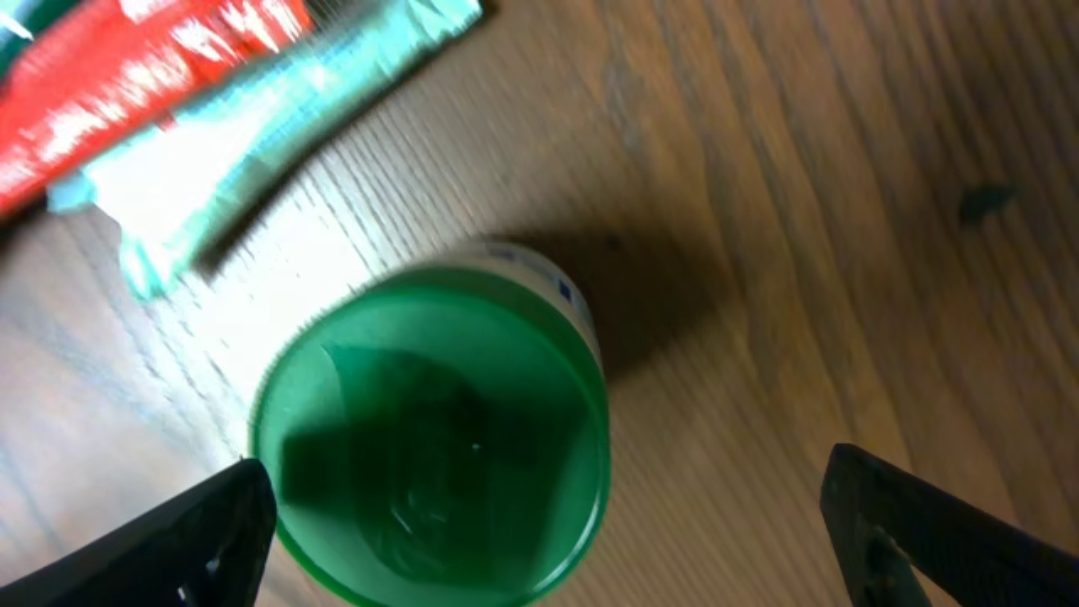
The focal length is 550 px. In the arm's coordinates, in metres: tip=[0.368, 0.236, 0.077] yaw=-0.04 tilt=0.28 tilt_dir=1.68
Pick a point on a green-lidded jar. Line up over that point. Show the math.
Green-lidded jar: pixel (432, 444)
Spot straight below the gripper: (533, 501)
Offset right in the image ≈ -0.016 m
Offset up in the image ≈ 0.011 m
Image right, in the arm's axes = (cos(yaw), sin(yaw)) = (cos(-0.04), sin(-0.04)) = (0.999, -0.040)
Image up, in the arm's axes = (-sin(yaw), cos(yaw)) = (0.040, 0.999)
Move = offset right × image right + offset up × image up = -0.016 × (0.999, -0.040) + 0.011 × (0.040, 0.999) = (-0.016, 0.012) m
New position = tip + move = (0.368, 0.236) + (-0.016, 0.012) = (0.352, 0.248) m
Distance to move = √((-0.016)² + 0.012²) = 0.02000 m
Already lined up (within 0.02 m)? 0.02000 ≥ 0.02, so no
